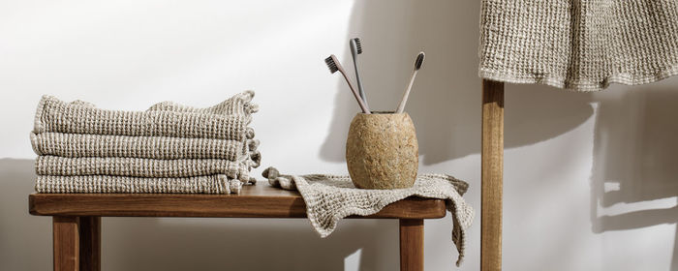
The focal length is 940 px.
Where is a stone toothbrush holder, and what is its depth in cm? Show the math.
Position in the image: (383, 151)
Opposite edges: (377, 112), (387, 188)
Span in the image = sqrt((387 - 377)**2 + (188 - 112)**2) = 77 px
Physical span ~ 11.1 cm
Distance = focal length * physical span / span in the image = 940 * 11.1 / 77 = 135.5 cm
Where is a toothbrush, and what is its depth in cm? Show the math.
Position in the image: (357, 75)
Opposite edges: (354, 39), (365, 105)
Span in the image = sqrt((365 - 354)**2 + (105 - 39)**2) = 67 px
Physical span ~ 10.1 cm
Distance = focal length * physical span / span in the image = 940 * 10.1 / 67 = 141.7 cm
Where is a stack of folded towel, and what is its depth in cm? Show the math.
Position in the image: (145, 147)
Opposite edges: (35, 149), (258, 145)
Span in the image = sqrt((258 - 35)**2 + (149 - 145)**2) = 223 px
Physical span ~ 31.9 cm
Distance = focal length * physical span / span in the image = 940 * 31.9 / 223 = 134.5 cm
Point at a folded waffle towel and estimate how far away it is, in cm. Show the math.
Position in the image: (141, 146)
Opposite edges: (31, 142), (256, 150)
Span in the image = sqrt((256 - 31)**2 + (150 - 142)**2) = 225 px
Physical span ~ 32.1 cm
Distance = focal length * physical span / span in the image = 940 * 32.1 / 225 = 134.1 cm
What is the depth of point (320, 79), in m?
1.644
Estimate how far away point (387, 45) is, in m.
1.640
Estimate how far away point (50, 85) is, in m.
1.648
